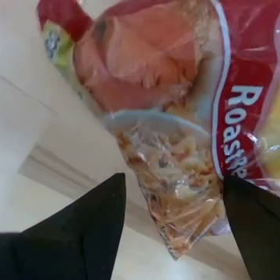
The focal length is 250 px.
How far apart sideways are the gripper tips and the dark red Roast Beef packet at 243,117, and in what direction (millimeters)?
20 millimeters to the right, more or less.

